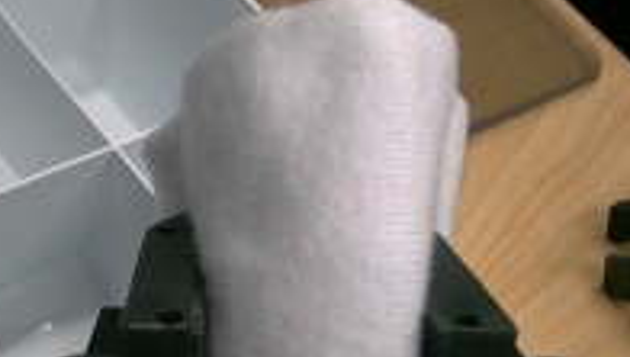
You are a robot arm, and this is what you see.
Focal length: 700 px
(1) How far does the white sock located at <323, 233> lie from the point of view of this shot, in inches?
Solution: 3.2 in
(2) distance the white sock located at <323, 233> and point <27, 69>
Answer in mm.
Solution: 192 mm
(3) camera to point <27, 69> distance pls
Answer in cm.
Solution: 23.7 cm
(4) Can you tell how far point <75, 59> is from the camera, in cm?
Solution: 31.0 cm
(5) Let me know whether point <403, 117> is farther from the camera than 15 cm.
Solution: nope
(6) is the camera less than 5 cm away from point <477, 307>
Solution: nope
